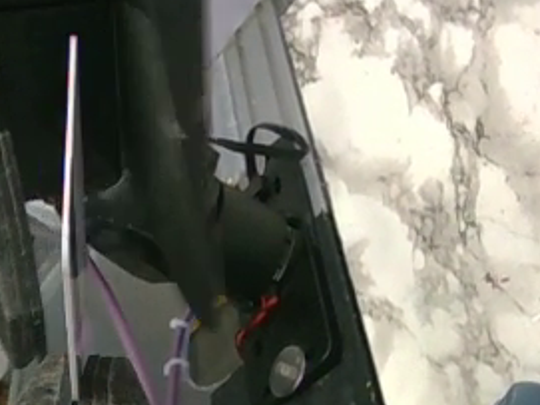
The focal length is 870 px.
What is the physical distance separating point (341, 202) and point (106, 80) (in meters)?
0.33

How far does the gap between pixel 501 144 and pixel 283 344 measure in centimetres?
16.0

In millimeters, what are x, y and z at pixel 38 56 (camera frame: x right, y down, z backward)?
(-55, -35, -202)

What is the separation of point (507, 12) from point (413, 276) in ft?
0.49

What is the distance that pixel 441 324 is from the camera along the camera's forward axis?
41.6 centimetres

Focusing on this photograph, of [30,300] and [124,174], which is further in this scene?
[124,174]

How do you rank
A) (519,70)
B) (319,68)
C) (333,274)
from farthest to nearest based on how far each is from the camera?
(319,68), (333,274), (519,70)

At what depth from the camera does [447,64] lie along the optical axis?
19.80 inches

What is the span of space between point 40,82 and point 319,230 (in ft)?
1.12

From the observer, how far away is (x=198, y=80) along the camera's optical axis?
0.588 ft

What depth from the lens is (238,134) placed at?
688 mm

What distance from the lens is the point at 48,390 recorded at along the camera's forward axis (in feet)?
0.39

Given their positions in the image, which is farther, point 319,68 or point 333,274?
point 319,68

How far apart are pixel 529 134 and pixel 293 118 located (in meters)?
0.23

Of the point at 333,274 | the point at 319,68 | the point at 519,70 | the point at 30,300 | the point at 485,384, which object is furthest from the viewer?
the point at 319,68

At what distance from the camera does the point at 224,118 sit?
720 millimetres

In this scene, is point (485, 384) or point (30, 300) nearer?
point (30, 300)

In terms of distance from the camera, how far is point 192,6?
0.609 ft

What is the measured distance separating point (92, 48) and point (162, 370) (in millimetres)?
429

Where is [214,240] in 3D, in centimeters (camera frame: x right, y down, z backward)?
(-1.1, 0.7, -16.9)

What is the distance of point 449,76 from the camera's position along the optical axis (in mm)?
498

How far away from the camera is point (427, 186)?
1.543ft

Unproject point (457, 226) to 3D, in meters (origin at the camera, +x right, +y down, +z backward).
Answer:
(0.088, 0.012, -0.437)
